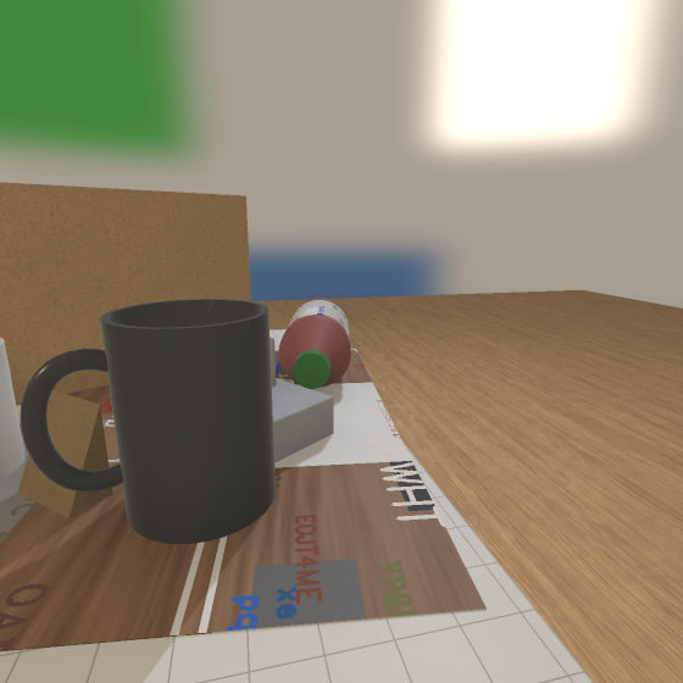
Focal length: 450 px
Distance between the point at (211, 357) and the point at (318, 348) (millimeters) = 184
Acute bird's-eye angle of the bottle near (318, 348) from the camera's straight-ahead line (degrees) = 0
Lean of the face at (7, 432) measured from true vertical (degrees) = 0
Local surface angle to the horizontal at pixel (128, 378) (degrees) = 90
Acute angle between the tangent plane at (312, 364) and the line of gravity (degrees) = 0
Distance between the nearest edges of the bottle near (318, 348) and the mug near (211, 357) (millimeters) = 87
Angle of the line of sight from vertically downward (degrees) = 75
